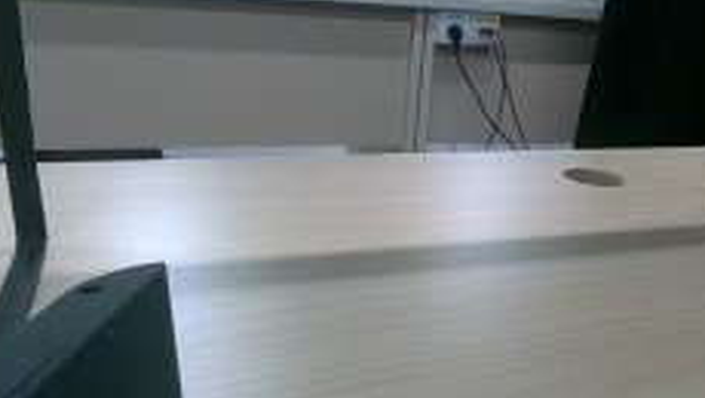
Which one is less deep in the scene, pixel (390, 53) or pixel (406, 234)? pixel (406, 234)
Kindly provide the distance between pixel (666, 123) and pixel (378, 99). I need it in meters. approx. 0.74 metres
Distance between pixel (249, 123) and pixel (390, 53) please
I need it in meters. approx. 0.41 metres
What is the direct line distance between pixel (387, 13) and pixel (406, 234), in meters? approx. 1.42 metres
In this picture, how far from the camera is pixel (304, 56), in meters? approx. 1.74 metres
